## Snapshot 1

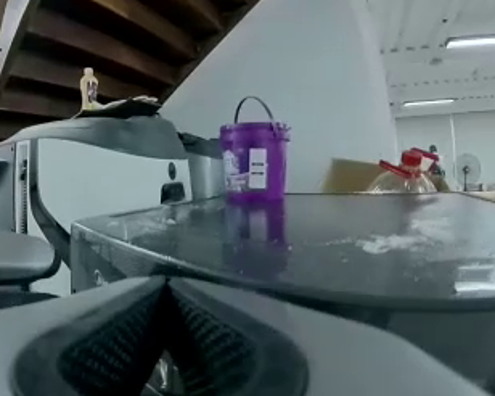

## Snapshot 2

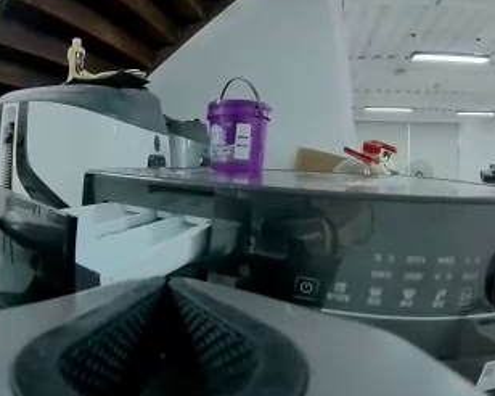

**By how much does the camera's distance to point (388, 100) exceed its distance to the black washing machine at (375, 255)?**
4.99m

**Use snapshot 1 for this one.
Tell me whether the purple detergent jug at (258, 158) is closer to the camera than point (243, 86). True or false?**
true

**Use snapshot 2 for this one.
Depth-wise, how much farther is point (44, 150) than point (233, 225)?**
0.22m

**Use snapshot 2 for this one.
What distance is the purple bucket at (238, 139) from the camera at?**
0.57m

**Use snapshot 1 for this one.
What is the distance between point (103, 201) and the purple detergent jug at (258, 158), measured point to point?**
0.36m

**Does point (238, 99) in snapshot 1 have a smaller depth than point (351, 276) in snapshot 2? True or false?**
false

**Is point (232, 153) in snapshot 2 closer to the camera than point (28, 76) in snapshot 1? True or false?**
true

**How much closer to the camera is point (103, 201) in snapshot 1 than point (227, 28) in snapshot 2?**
1.02m

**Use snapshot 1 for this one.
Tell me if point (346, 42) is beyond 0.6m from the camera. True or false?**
true

